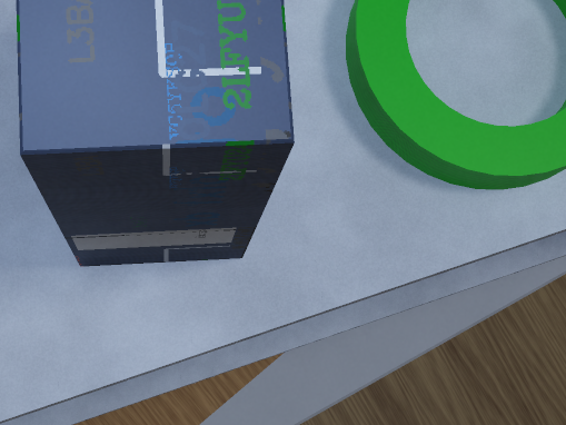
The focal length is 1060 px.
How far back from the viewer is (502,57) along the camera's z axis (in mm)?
439

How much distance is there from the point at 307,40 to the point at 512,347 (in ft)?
3.641

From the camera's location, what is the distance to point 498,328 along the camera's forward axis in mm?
1471

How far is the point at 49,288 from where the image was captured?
0.400m

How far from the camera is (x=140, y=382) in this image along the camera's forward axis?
710 mm

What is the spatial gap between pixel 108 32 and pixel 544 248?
56.7 cm

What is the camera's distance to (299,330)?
72.9cm

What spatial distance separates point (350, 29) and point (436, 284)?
35.6 centimetres

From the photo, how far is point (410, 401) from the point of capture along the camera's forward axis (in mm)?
1438

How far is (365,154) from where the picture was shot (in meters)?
0.424

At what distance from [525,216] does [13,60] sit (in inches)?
8.37

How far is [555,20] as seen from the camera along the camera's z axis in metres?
0.445

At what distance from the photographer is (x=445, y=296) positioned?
29.48 inches

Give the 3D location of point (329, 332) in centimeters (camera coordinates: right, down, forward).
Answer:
(3.2, 8.2, 73.1)

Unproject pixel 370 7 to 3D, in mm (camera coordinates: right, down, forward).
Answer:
(34, -79, 411)

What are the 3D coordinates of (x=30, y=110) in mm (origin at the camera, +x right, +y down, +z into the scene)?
(-57, -23, 238)

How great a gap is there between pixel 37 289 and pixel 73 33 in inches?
7.01
